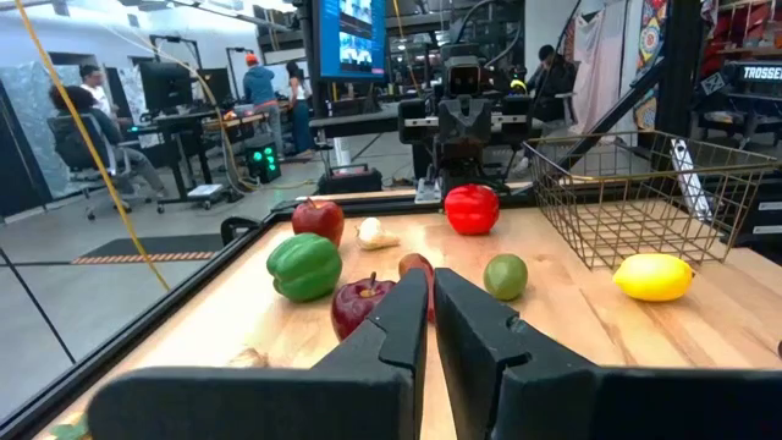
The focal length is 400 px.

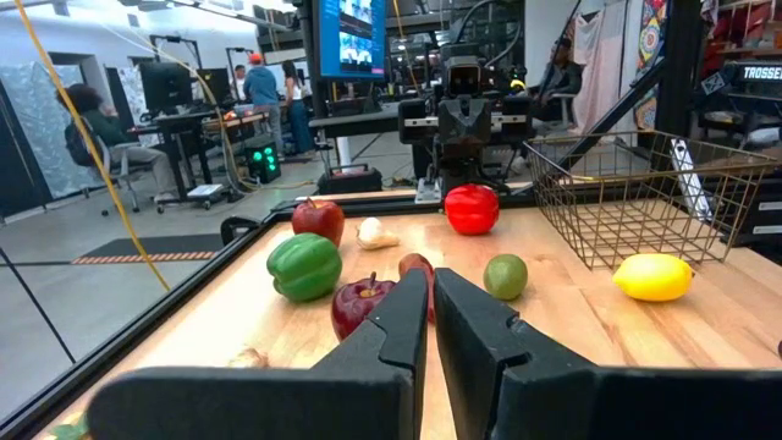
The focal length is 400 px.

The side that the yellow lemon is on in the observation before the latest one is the right.
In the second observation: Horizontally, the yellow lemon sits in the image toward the right.
